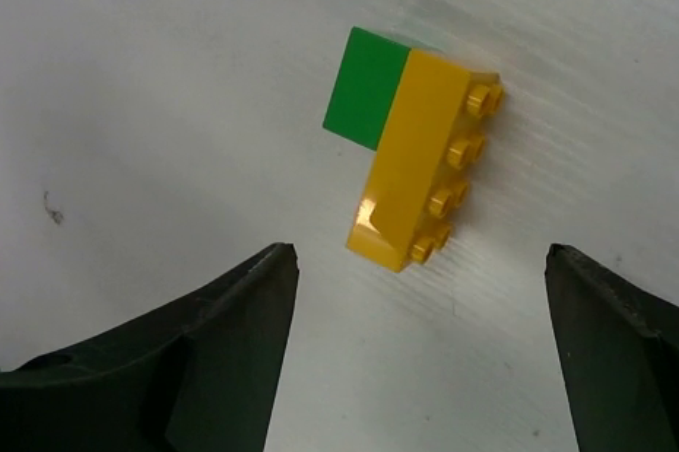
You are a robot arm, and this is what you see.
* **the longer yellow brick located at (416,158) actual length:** 6.2cm.
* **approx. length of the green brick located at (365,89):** 3.1cm.
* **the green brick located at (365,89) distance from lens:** 16.6cm.
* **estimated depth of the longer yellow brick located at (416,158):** 16.2cm.
